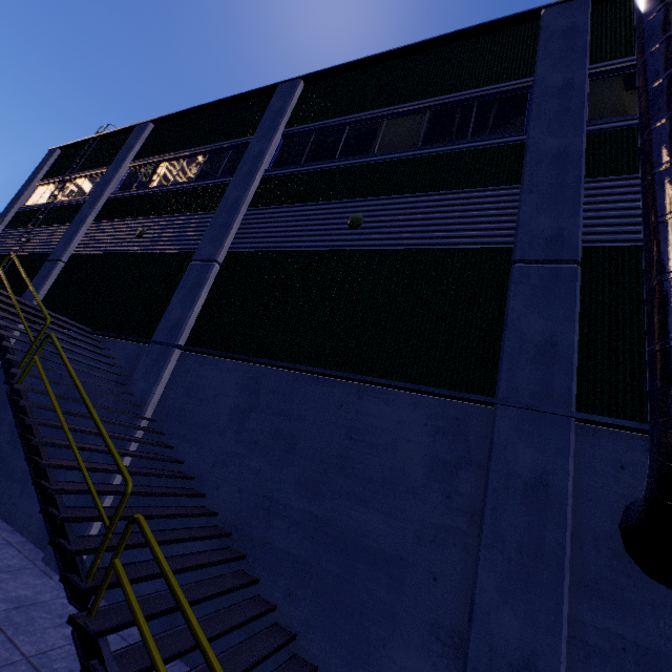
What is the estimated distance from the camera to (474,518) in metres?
4.65

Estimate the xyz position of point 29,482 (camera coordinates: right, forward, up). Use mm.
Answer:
(-7601, 8344, -3637)

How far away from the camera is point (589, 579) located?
157 inches

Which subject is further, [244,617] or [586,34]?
[586,34]

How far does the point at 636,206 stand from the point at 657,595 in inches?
219

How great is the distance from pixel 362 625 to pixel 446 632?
112 cm

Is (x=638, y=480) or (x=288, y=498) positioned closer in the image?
(x=638, y=480)

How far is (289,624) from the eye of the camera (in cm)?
495

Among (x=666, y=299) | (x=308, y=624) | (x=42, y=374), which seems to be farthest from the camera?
(x=42, y=374)

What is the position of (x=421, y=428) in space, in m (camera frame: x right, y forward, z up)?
(1.37, 5.40, -1.49)

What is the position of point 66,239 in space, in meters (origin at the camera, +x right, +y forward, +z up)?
(-10.46, 13.05, 3.73)

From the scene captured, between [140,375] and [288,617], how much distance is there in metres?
6.07

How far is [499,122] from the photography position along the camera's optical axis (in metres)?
7.69

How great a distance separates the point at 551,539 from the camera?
13.4 feet

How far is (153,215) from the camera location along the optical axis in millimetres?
11680

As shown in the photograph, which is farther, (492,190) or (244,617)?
(492,190)

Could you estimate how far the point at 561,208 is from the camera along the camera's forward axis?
586 centimetres

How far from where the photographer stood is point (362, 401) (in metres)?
5.96

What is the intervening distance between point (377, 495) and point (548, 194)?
601cm

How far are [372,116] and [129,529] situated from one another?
34.5 ft

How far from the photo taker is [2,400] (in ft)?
34.0

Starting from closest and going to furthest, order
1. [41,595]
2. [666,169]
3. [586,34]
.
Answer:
1. [666,169]
2. [41,595]
3. [586,34]

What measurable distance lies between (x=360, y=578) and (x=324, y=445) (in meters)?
1.96
